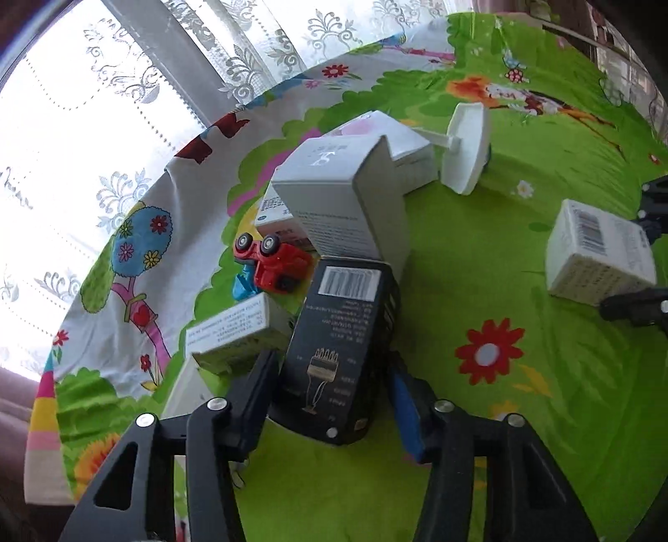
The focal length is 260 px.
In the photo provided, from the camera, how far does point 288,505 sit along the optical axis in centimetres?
11.0

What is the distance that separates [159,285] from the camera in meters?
0.24

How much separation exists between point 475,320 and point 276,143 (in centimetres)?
29.8

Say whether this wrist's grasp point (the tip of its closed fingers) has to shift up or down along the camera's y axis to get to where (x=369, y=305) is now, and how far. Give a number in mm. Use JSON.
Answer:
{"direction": "up", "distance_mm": 28}

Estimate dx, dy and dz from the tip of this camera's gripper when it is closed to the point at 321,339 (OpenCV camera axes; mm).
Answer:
(-3, -13, -25)

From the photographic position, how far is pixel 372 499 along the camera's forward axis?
98 mm

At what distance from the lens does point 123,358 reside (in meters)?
0.21

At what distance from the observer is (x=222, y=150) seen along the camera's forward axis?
27.5 cm

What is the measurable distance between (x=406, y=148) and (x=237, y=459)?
7.57 inches

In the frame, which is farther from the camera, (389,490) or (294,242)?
(294,242)

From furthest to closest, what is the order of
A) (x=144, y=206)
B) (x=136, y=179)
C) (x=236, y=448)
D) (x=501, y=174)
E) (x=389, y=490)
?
(x=136, y=179) → (x=144, y=206) → (x=501, y=174) → (x=389, y=490) → (x=236, y=448)

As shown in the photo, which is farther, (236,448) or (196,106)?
(196,106)

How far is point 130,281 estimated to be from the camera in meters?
0.23

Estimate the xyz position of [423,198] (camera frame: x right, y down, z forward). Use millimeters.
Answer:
(69, -66, 173)

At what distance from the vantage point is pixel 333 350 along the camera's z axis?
3.98 inches

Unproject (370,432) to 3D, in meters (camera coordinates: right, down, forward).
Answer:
(0.021, 0.075, 0.118)

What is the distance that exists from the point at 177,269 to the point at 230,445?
24.7cm

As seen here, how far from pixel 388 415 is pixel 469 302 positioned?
76 mm

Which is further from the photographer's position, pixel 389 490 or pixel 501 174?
pixel 501 174

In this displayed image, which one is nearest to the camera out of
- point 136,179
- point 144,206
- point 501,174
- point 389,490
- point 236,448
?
point 236,448

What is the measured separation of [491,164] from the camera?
16.3cm

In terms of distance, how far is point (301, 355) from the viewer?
105mm

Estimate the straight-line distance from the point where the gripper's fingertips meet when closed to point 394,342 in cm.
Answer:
3.7

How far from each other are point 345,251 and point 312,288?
0.02 metres

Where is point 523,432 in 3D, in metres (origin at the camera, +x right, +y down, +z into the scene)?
(0.062, 0.046, 0.055)

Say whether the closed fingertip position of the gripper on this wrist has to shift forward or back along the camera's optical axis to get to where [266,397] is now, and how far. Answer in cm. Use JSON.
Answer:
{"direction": "back", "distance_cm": 3.9}

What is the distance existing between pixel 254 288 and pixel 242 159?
205 mm
